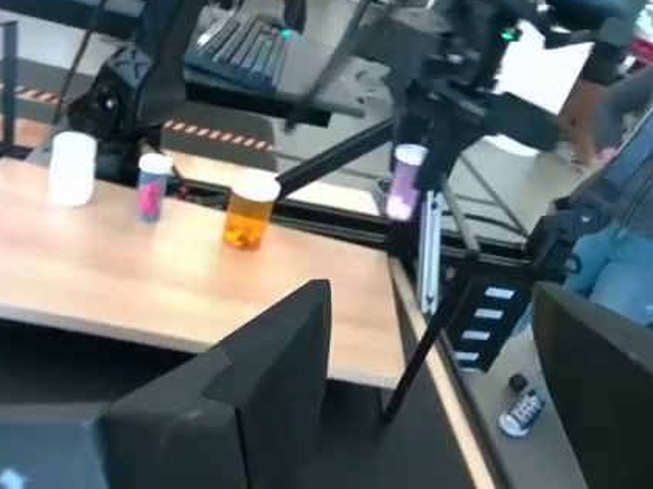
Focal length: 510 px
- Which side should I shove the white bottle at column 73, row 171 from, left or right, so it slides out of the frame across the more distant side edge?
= left
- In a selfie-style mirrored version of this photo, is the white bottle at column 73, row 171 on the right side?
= yes
